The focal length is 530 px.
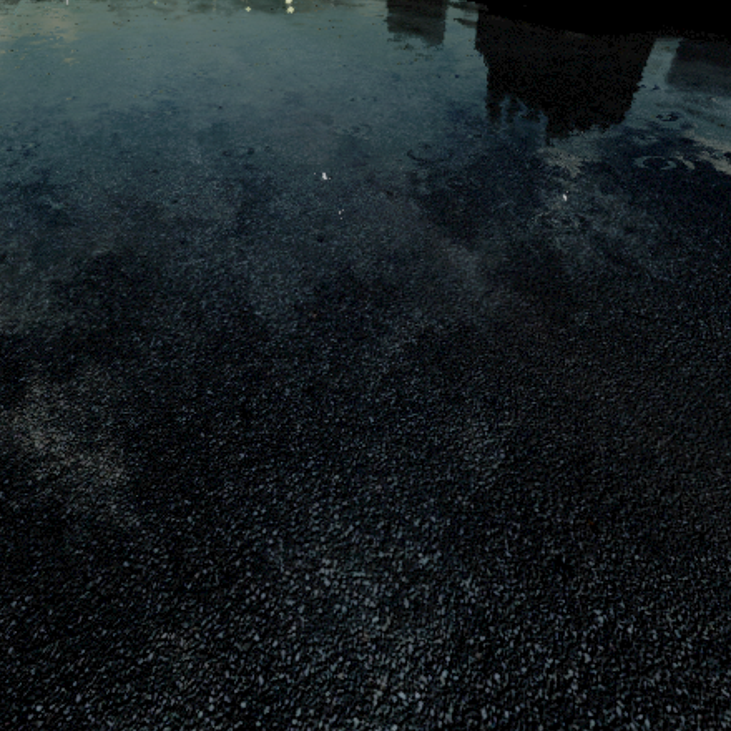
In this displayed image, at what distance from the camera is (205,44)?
262 inches

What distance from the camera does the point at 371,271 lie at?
225 cm

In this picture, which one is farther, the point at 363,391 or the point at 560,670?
the point at 363,391

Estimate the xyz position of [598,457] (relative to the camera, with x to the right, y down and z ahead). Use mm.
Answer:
(636, 252, 1454)

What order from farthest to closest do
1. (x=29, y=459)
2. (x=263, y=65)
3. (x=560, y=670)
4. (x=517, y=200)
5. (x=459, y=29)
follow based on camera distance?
(x=459, y=29), (x=263, y=65), (x=517, y=200), (x=29, y=459), (x=560, y=670)

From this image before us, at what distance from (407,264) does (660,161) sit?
75.1 inches

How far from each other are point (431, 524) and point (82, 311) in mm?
1606

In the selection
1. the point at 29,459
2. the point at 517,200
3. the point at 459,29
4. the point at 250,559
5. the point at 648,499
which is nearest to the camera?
the point at 250,559

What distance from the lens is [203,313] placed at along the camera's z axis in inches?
80.5

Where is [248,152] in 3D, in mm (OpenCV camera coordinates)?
(-766, -1393, 3470)

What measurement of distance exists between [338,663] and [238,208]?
2.31 m

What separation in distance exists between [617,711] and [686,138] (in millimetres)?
3573

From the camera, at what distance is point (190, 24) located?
316 inches

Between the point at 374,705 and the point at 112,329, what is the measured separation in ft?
5.16

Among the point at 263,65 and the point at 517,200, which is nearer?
the point at 517,200

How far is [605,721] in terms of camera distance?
98cm

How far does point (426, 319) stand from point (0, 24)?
10631 millimetres

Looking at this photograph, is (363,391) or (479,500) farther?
(363,391)

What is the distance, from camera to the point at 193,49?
6405 mm

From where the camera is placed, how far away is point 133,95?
15.5 feet

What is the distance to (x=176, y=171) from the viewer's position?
323 cm

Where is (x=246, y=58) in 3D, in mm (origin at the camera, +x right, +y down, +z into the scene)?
(-1307, -3364, 5838)

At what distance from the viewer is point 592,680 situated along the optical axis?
1.03 metres
